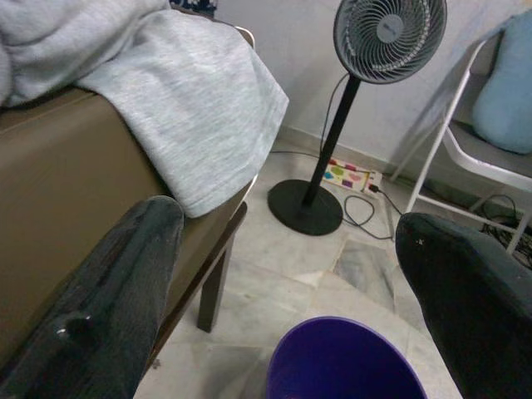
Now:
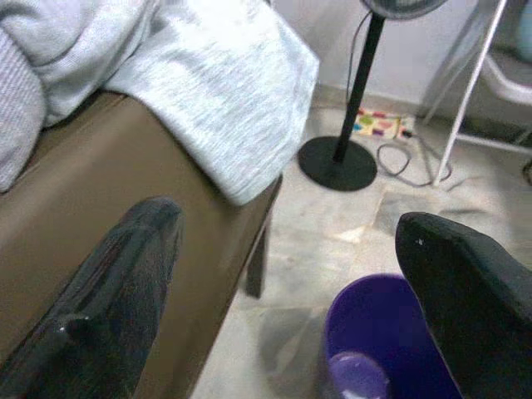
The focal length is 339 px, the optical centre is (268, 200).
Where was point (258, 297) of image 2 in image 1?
[208, 331]
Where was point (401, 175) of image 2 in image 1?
[364, 226]
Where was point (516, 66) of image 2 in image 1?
[472, 140]
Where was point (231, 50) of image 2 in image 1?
[205, 73]
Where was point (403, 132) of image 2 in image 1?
[370, 186]
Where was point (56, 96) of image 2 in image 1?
[23, 77]
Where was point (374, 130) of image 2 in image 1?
[344, 181]
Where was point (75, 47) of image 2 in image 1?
[51, 37]
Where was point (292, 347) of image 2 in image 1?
[236, 388]
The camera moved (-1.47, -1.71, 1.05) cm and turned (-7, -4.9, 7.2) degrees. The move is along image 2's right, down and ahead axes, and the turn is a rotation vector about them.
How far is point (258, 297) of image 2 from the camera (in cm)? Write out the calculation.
In image 1: (208, 331)
Lens distortion: small
With the camera's turn undone = (208, 331) rotated by (7, 4.9, -7.2) degrees = (253, 289)
Shift in y = 289 − 297 = -8 px, too small to triangulate
Depth ≈ 86.9 cm
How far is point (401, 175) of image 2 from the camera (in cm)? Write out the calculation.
In image 1: (364, 226)
Lens distortion: small
With the camera's turn undone = (364, 226) rotated by (7, 4.9, -7.2) degrees = (396, 170)
Shift in x = 396 − 401 = -5 px, too small to triangulate
Depth ≈ 121.2 cm
